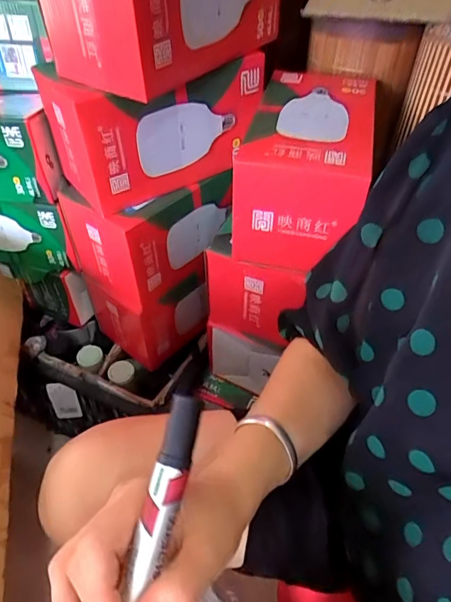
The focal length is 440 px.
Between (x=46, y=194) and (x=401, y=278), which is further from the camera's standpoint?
(x=46, y=194)

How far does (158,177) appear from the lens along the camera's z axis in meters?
0.511

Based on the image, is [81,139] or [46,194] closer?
[81,139]

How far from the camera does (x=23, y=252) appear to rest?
0.624m

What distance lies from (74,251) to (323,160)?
14.26 inches

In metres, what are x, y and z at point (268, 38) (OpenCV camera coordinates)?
(0.050, -0.307, 0.521)

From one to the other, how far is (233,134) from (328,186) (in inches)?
6.91

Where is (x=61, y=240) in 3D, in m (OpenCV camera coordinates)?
(-0.221, -0.082, 0.597)

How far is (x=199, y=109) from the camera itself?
489 millimetres

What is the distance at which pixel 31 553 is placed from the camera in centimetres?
71.5

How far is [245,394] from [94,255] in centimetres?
30.1

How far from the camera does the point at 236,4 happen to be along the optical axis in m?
0.454

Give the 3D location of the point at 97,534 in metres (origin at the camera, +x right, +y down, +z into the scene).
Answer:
(-0.063, 0.115, 0.218)

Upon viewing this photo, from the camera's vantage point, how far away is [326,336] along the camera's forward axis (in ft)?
1.170

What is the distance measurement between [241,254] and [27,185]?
28.1 centimetres

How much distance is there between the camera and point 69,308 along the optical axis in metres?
0.674

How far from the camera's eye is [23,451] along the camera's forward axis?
88.9 centimetres

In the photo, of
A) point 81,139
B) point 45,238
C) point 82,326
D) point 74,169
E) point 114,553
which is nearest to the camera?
point 114,553

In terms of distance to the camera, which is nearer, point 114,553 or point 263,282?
point 114,553

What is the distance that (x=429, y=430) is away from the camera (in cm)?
26.7

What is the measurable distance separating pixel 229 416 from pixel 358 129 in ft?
1.072

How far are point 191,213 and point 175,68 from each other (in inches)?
6.81

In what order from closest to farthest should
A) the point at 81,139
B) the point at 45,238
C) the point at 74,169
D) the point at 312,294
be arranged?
the point at 312,294 → the point at 81,139 → the point at 74,169 → the point at 45,238
